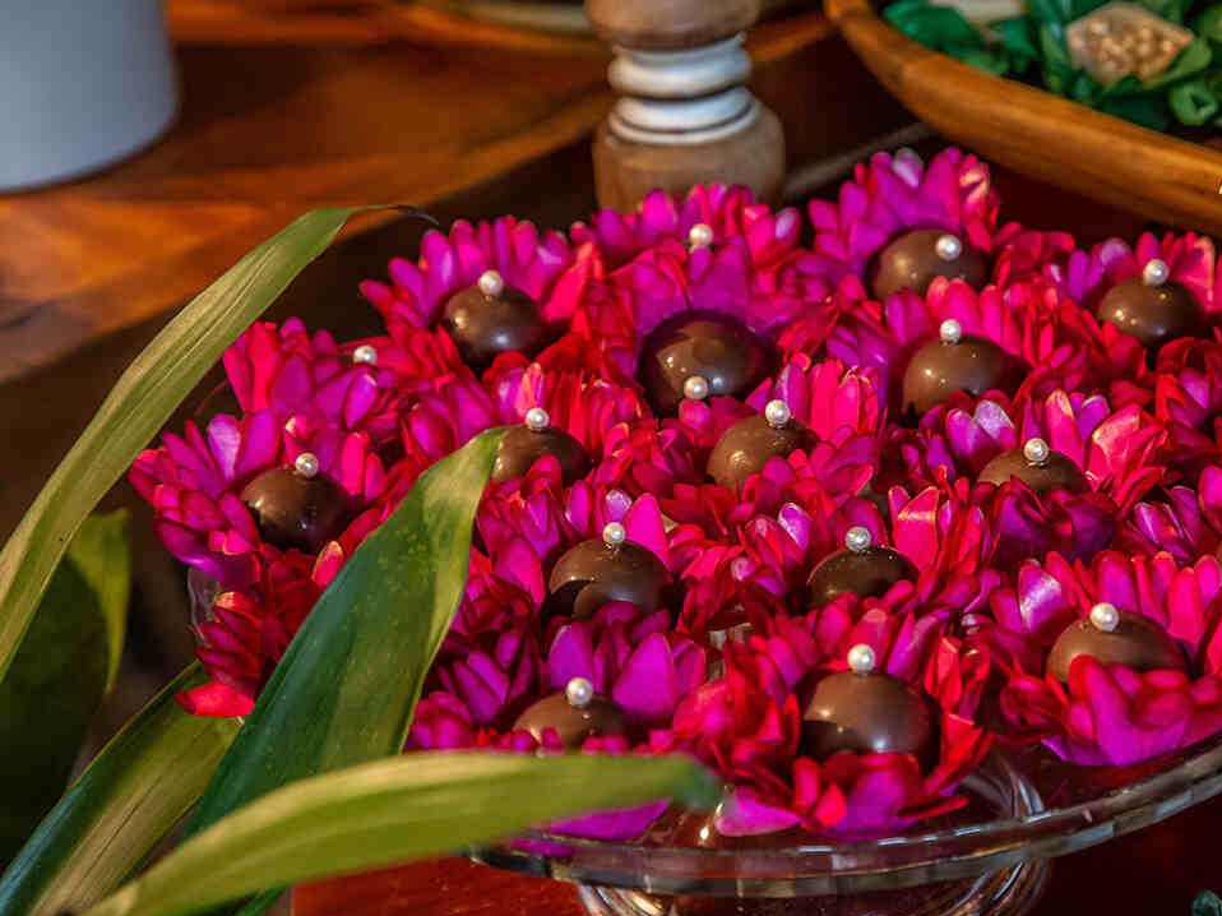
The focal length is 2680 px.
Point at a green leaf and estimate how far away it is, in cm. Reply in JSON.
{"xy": [338, 674], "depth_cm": 57.0}
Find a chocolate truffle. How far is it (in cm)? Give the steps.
Position in the image: (1115, 643)
Endpoints: (1055, 643), (1184, 650)
Span in pixels = √((1184 - 1055)² + (650 - 643)²) = 129 px
Actual span ≈ 2.9 cm
Distance = focal length · actual span / span in pixels = 2680 · 2.9 / 129 = 60.2 cm
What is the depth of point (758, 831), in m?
0.582
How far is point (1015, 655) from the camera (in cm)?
61.6
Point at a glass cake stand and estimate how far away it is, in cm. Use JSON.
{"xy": [926, 863], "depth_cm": 57.9}
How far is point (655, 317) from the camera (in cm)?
75.8
